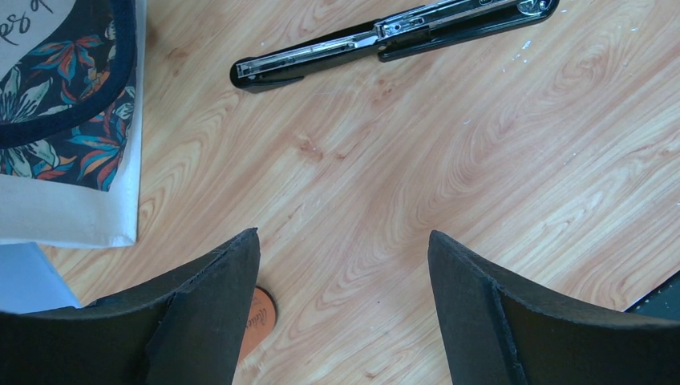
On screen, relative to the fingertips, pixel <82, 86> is higher.
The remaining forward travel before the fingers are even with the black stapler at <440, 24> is 20.8 cm.
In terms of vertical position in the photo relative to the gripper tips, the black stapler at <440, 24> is further up.
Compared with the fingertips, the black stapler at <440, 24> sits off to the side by 7.9 cm to the right.
